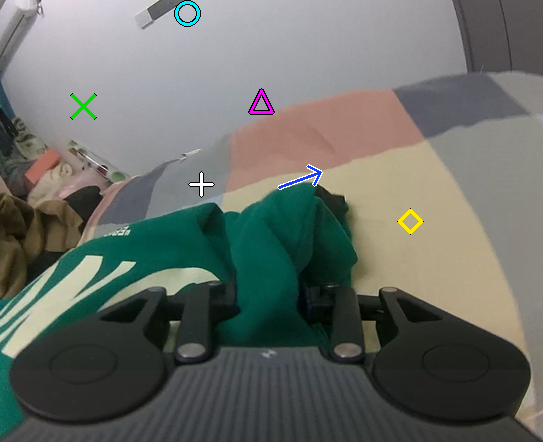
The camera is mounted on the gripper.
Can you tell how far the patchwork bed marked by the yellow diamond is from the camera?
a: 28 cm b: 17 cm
b
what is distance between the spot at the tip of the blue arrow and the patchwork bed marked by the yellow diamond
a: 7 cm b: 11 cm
b
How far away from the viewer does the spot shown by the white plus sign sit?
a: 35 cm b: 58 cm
a
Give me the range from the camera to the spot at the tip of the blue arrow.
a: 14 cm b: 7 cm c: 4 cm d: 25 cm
d
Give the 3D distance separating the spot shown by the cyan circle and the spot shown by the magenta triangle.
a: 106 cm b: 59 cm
b
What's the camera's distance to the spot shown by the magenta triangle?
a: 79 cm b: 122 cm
b
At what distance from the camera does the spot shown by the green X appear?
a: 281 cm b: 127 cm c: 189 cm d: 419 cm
b
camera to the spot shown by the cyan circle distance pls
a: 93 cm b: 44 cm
a
